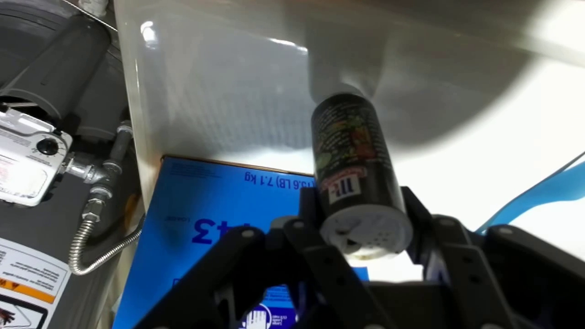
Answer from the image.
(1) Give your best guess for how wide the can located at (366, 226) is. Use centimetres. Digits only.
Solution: 3.6
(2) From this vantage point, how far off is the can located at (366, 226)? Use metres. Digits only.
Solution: 0.140
